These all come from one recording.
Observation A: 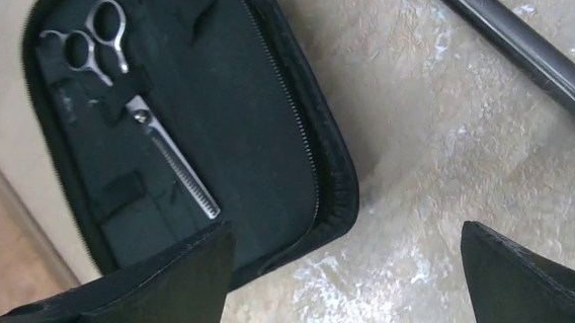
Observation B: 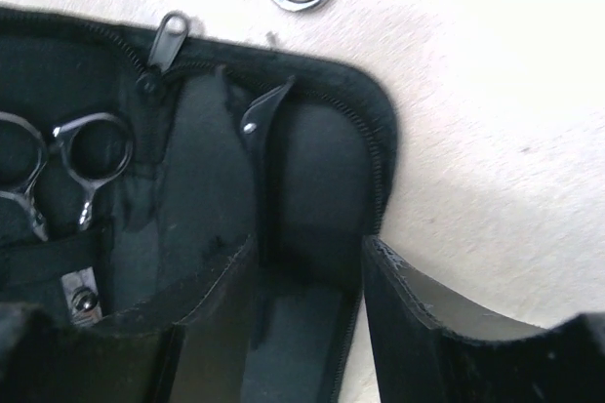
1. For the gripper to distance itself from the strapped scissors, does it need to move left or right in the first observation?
Right.
